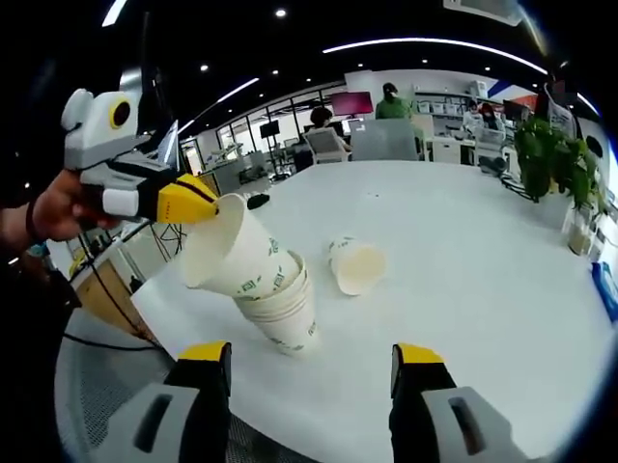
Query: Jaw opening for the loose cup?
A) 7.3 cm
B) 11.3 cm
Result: A
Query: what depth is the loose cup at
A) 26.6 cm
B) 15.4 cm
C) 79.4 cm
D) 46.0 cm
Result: A
